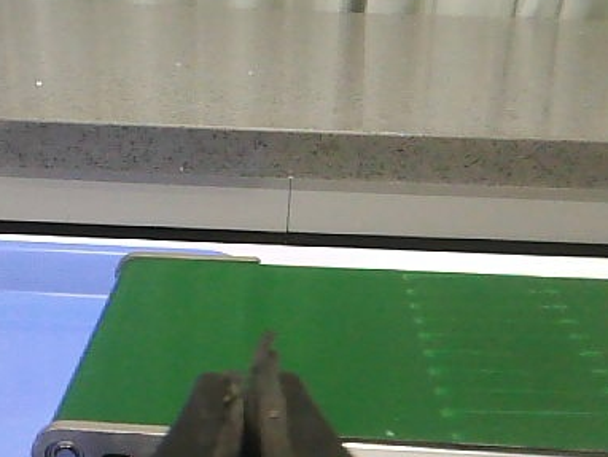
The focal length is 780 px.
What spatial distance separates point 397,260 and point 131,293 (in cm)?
26.8

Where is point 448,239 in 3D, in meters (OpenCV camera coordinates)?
(0.116, 0.009, 0.639)

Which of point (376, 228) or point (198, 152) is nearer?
point (198, 152)

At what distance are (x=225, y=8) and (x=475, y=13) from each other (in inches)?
14.18

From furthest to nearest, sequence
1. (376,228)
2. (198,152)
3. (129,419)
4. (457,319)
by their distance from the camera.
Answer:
(376,228), (198,152), (457,319), (129,419)

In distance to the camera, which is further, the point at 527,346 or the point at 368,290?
the point at 368,290

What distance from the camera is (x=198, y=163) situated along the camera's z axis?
597mm

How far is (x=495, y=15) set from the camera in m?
1.15

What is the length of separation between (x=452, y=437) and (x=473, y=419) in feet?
0.05

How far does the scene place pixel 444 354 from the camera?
364 mm

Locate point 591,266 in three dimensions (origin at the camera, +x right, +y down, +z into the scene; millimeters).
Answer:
(214, 29, 603)

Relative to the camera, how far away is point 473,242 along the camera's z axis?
0.64m

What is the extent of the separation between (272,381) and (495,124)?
21.61 inches

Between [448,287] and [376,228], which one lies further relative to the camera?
[376,228]

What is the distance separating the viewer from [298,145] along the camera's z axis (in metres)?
0.59

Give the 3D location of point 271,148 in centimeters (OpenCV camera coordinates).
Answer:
(-2.5, -6.0, 59.3)

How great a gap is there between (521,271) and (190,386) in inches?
13.36

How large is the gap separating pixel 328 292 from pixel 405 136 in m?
0.22

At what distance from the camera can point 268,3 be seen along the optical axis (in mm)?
1163

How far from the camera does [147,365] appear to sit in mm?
341

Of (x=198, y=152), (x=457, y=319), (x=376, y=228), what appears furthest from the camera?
(x=376, y=228)

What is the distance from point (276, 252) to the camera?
0.61 metres

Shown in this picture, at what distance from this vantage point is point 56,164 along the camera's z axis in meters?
0.59
